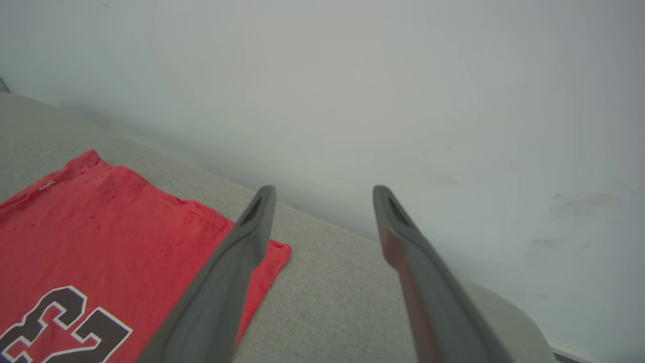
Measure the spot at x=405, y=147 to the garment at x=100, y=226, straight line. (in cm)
42.5 centimeters.
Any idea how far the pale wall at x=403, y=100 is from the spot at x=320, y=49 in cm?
13.9 centimeters.
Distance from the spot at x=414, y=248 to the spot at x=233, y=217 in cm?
30.6 centimeters.
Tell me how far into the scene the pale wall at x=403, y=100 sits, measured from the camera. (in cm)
35.2 centimeters.
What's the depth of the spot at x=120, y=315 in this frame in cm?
22.5 centimeters.
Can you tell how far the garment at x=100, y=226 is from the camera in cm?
28.3 centimeters.
